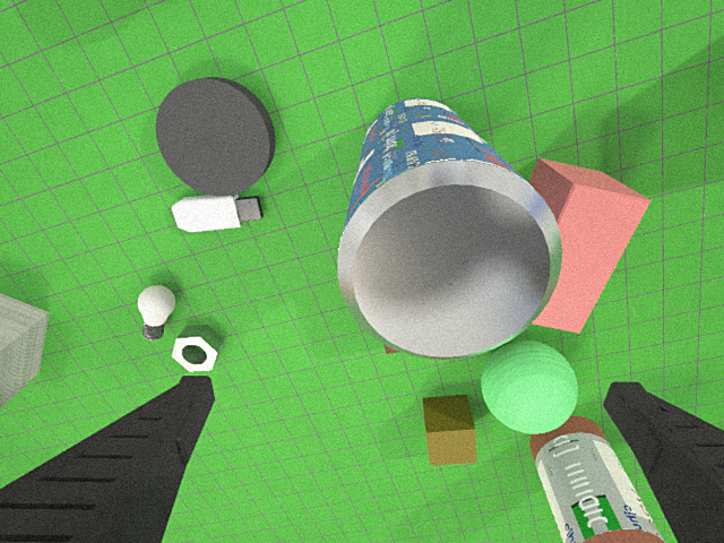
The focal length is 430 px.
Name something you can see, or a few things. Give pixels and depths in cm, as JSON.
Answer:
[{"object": "can", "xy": [444, 238], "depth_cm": 9.5}, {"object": "USB stick", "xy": [216, 212], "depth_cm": 22.9}, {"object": "nut", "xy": [194, 354], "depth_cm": 27.9}, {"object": "block", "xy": [586, 235], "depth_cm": 18.5}, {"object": "cap", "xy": [215, 136], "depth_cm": 20.6}, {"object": "bulb", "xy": [155, 310], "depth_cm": 24.7}]

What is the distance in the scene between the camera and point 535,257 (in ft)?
0.316

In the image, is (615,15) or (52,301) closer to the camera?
(615,15)

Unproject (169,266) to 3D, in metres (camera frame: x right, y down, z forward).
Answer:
(-0.114, -0.003, 0.256)

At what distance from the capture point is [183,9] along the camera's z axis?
194mm

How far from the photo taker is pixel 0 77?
212 mm

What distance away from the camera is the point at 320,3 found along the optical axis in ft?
0.626

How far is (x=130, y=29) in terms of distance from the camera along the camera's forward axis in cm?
19.9

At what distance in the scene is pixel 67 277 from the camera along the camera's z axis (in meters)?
0.263

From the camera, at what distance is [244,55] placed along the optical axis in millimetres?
202

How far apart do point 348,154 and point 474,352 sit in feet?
0.465

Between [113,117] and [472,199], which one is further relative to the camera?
[113,117]

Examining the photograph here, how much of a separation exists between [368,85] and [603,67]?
0.107 meters

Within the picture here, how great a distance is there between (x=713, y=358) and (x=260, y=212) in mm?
287

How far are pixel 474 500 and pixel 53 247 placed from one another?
0.344 metres

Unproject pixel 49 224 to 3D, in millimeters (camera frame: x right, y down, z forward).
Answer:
(-179, -27, 247)

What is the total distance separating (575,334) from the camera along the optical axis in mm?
264

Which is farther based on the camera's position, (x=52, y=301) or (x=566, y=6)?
(x=52, y=301)
